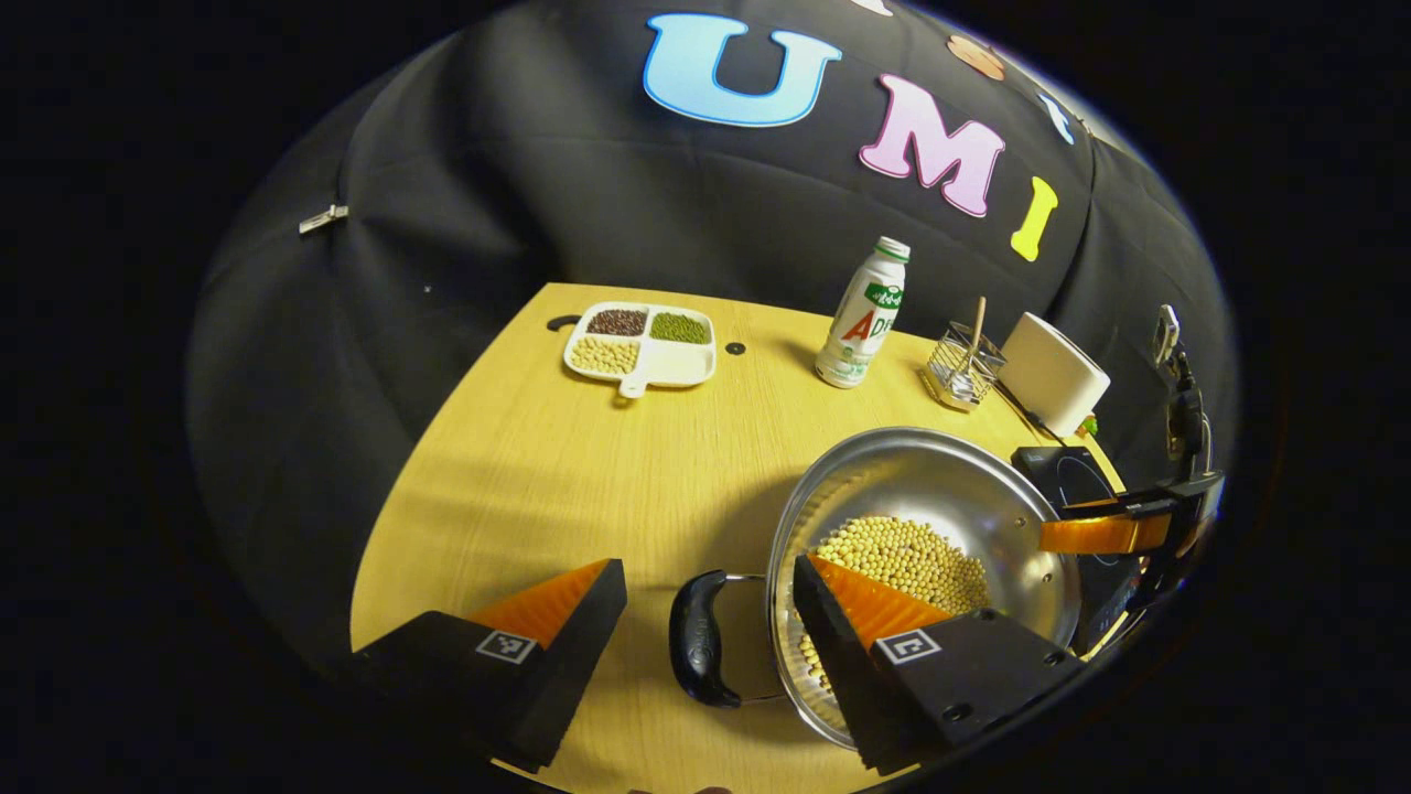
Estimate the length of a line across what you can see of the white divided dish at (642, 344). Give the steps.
Actual size ≈ 15.8 cm
Edge pixels: (567, 345), (716, 358)
Size in pixels = √((716 - 567)² + (358 - 345)²) = 150 px
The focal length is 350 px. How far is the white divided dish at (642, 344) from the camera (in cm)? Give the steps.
Distance from the camera = focal length × actual size / size in pixels = 350 × 15.8 / 150 = 36.9 cm
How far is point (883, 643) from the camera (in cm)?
6.7
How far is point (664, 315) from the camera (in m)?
0.42
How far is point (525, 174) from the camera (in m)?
0.38
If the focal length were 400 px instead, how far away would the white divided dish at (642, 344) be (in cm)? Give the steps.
Distance from the camera = focal length × actual size / size in pixels = 400 × 15.8 / 150 = 42.1 cm
